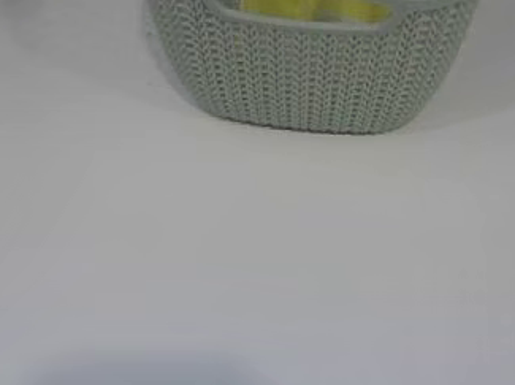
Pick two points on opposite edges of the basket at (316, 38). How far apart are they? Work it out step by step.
Real size ≈ 13.6 cm
Opposite edges: (159, 46), (460, 46)
Apparent size = 460 - 159 = 301 px
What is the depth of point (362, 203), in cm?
36.3
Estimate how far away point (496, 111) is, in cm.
39.3
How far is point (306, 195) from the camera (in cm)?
36.5
